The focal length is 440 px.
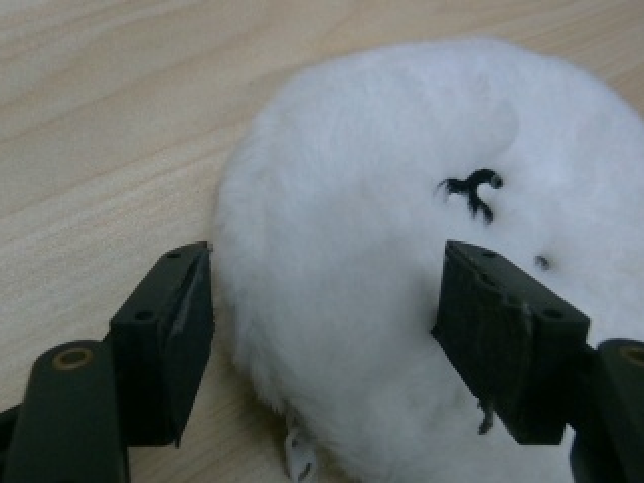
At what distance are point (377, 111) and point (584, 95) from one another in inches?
2.93

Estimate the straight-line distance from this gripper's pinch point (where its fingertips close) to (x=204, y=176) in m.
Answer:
0.04

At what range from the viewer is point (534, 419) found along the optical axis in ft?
0.24

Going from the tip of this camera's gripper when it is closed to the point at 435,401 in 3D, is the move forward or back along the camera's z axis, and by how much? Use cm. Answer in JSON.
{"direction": "back", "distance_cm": 1.7}

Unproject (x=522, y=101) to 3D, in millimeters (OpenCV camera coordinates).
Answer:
(58, -41, 132)

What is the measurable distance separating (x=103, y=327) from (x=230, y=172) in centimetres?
5.1

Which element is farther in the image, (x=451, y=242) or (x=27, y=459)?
(x=451, y=242)

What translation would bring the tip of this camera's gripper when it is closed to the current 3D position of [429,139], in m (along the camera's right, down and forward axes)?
(0.026, -0.034, 0.002)

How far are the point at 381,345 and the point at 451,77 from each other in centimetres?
7.6

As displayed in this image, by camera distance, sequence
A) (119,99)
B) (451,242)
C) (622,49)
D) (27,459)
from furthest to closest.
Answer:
1. (622,49)
2. (119,99)
3. (451,242)
4. (27,459)

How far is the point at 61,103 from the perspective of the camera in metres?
0.11

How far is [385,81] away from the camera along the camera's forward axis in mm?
116

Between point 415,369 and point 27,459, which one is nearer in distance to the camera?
point 27,459

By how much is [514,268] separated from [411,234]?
0.03 m

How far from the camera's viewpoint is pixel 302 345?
9.4cm

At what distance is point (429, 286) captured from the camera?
0.340 feet

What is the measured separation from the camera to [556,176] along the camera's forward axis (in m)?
0.13

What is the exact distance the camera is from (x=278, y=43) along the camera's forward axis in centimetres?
13.7

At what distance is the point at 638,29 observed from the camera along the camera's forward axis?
0.630 feet

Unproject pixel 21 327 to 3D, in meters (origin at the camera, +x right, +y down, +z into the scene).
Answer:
(-0.072, 0.021, 0.100)

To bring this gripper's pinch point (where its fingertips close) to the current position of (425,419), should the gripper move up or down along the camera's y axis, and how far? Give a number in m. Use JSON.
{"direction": "down", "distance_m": 0.031}

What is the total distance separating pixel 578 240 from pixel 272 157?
88mm

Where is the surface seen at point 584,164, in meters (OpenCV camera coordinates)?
(0.077, -0.023, 0.134)

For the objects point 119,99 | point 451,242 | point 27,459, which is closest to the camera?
point 27,459

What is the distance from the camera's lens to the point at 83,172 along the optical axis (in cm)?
11.1

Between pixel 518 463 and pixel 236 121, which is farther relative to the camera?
pixel 236 121

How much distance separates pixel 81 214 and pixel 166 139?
0.100 ft
